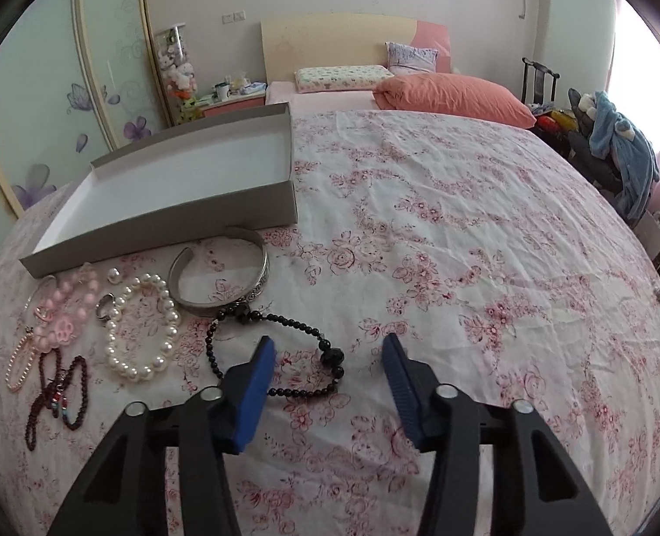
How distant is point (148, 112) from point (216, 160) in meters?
1.950

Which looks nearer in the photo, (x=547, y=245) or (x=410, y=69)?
(x=547, y=245)

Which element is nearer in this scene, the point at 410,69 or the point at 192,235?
the point at 192,235

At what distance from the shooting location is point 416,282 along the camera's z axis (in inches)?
5.89

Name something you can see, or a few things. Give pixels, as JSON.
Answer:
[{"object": "black bracelet", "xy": [278, 352]}]

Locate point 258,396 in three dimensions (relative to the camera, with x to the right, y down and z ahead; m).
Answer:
(-0.026, 0.046, 0.086)

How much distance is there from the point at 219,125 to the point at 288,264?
25.3cm

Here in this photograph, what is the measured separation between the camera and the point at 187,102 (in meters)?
1.532

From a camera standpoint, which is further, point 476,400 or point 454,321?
point 454,321

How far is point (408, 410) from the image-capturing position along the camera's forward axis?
7.6 centimetres

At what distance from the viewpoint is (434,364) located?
11.8 cm

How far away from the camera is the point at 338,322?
5.34 inches

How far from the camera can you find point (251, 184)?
22.0cm

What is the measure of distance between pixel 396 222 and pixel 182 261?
5.91 inches

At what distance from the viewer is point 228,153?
10.50 inches

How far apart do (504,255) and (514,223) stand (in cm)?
4.6

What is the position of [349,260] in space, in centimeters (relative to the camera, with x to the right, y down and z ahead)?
(1.2, -0.4, 16.3)

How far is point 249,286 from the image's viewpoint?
0.472 ft
